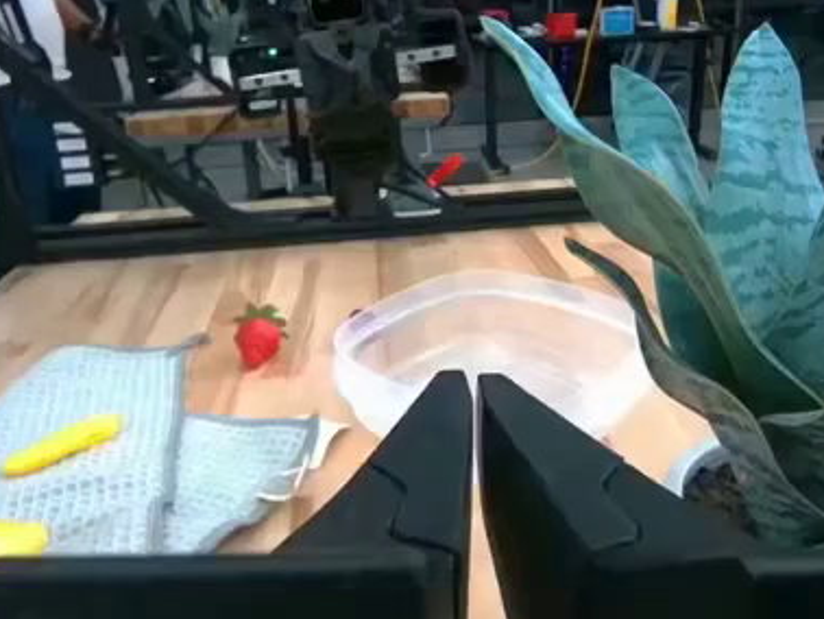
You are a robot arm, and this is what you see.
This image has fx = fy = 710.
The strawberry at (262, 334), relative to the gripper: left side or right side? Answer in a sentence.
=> The side of the gripper that the strawberry at (262, 334) is on is the left.
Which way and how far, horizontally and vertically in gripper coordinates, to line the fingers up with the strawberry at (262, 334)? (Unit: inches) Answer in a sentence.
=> The in-plane displacement from the gripper axis to the strawberry at (262, 334) amounts to 4.8 in left and 6.0 in down.
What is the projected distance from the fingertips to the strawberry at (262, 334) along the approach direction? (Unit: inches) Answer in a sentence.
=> Moving straight along its axis, the tool tip reaches the level of the strawberry at (262, 334) after 14.0 in.
